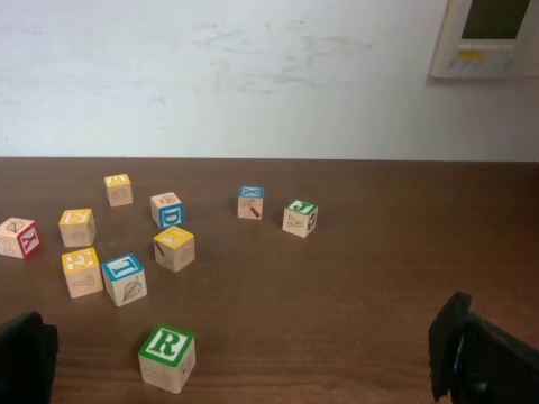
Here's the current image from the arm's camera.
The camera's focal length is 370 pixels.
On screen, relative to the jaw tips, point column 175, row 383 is lower.
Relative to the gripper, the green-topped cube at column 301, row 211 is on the right.
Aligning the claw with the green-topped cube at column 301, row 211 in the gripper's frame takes 8.6 cm to the right and 11.5 cm down.
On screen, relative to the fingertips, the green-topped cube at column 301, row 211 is higher.
